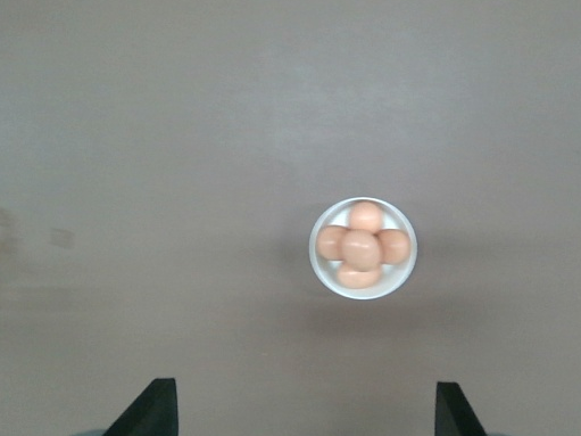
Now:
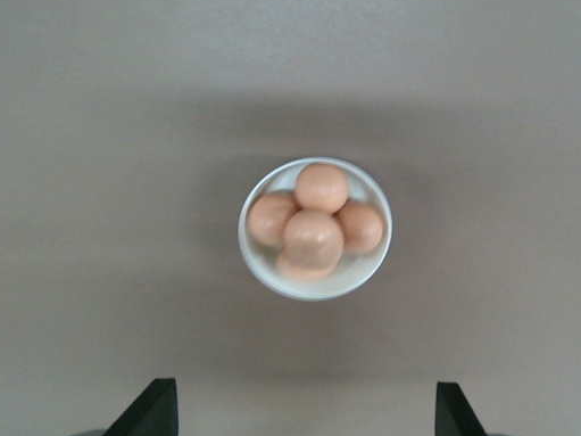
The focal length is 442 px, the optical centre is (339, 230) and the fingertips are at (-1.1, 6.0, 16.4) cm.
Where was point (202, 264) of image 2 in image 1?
[285, 285]
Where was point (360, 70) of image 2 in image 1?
[387, 142]
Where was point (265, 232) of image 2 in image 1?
[328, 249]
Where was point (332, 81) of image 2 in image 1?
[369, 151]
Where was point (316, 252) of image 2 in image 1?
[362, 256]
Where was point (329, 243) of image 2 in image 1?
[371, 251]
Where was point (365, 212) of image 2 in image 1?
[396, 233]
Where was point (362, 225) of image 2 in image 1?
[393, 242]
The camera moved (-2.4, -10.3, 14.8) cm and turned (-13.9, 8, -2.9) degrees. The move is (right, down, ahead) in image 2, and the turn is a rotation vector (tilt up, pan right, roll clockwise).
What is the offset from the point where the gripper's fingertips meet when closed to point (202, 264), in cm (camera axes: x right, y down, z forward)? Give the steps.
In image 1: (285, 285)
Lens distortion: small
Corrected for the turn = (285, 285) rotated by (13.9, -8, 2.9) degrees = (221, 173)
Disparity in y = 173 - 264 = -91 px
Pixels from centre = 173 - 230 = -57 px
Depth = (focal length * move down - pixels from centre * move ahead) / disparity = (442 * (-10.3) - (-57) * 14.8) / (-91) = (-4552.6 - (-843.6)) / (-91) = -3709 / (-91) = 40.8 cm
Right of the camera = (x - centre x) * depth / focal length = (202 - 339) * 40.8 / 442 = -12.6 cm
Down from the camera = (y - centre y) * depth / focal length = (264 - 230) * 40.8 / 442 = 3.1 cm
From the fingertips = (right, down, depth) - fingertips = (-12.6, 3.1, 40.8) - (-1.1, 6.0, 16.4) = (-11.5, -2.9, 24.4) cm
Between the fingers? no
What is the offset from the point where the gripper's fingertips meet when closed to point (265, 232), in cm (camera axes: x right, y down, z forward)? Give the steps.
In image 1: (328, 249)
Lens distortion: small
Corrected for the turn = (328, 249) rotated by (13.9, -8, 2.9) degrees = (266, 138)
Disparity in y = 138 - 232 = -94 px
Pixels from centre = 138 - 230 = -92 px
Depth = (focal length * move down - pixels from centre * move ahead) / disparity = (442 * (-10.3) - (-92) * 14.8) / (-94) = (-4552.6 - (-1361.6)) / (-94) = -3191 / (-94) = 33.9 cm
Right of the camera = (x - centre x) * depth / focal length = (265 - 339) * 33.9 / 442 = -5.7 cm
Down from the camera = (y - centre y) * depth / focal length = (232 - 230) * 33.9 / 442 = 0.2 cm
From the fingertips = (right, down, depth) - fingertips = (-5.7, 0.2, 33.9) - (-1.1, 6.0, 16.4) = (-4.6, -5.8, 17.5) cm
Between the fingers? no
